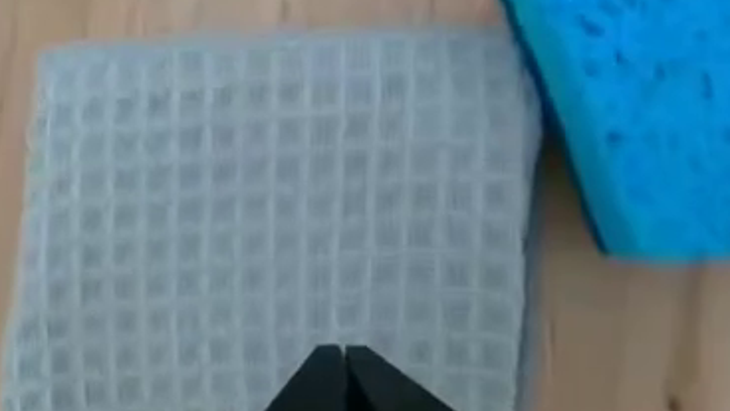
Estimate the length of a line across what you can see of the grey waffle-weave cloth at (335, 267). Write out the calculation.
True size ~ 10.9 cm
Edge pixels: (18, 267), (524, 267)
Size in pixels = 524 - 18 = 506 px
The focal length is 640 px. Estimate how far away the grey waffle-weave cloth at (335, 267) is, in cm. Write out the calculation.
Depth = focal length * true size / size in pixels = 640 * 10.9 / 506 = 13.8 cm
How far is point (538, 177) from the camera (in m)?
0.143
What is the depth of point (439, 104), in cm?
12.8
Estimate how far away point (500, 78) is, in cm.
12.5
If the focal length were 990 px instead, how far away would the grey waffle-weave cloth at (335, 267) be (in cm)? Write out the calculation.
Depth = focal length * true size / size in pixels = 990 * 10.9 / 506 = 21.3 cm
